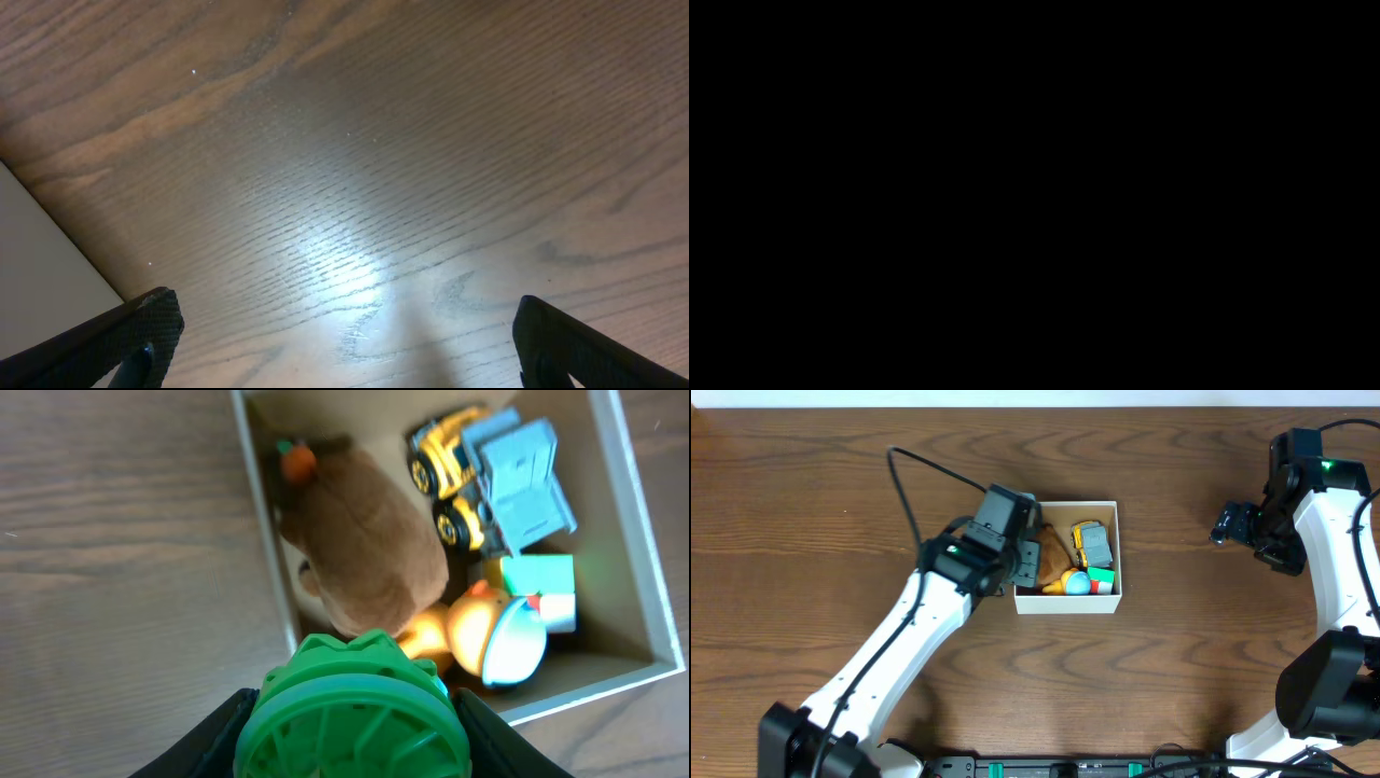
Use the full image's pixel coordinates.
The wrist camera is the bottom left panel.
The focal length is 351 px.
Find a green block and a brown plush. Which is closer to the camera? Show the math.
Green block: at (538, 573), depth ~ 21.6 cm
Brown plush: at (366, 552), depth ~ 16.7 cm
Comparison: 16.7 < 21.6
Closer: brown plush
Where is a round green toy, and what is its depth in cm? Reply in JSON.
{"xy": [350, 714], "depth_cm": 6.9}
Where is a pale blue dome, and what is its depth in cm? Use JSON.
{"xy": [516, 647], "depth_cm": 17.7}
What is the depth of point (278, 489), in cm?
21.1
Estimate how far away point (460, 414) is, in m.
0.22
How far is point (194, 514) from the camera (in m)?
0.24
